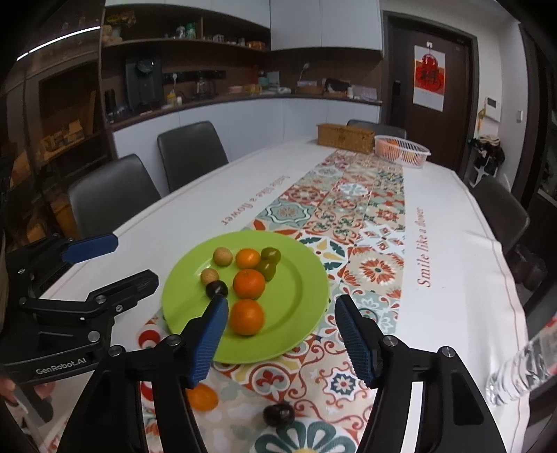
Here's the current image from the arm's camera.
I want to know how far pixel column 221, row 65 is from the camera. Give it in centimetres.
About 138.0 cm.
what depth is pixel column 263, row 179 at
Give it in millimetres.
Looks like 581 mm.
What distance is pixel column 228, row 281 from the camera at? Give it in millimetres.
The camera is 288 mm from pixel column 228, row 281.
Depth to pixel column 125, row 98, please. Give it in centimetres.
Its depth is about 83.8 cm.
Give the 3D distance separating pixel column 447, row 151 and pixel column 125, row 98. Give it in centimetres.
Just about 277.0 cm.
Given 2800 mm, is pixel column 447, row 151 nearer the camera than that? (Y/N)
Y
